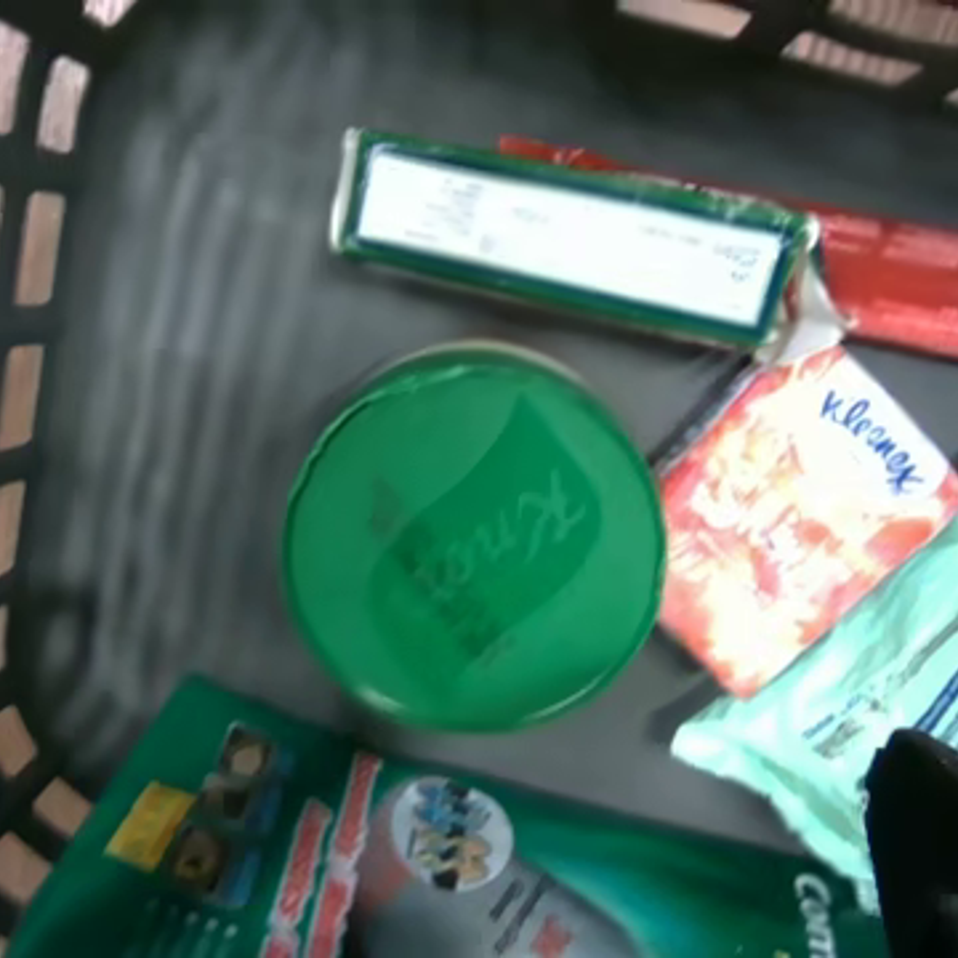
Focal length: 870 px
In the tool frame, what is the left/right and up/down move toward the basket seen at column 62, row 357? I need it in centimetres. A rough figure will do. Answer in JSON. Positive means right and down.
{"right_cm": -9, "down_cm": -1}
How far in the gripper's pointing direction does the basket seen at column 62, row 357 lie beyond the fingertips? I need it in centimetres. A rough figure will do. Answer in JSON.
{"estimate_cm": 14}
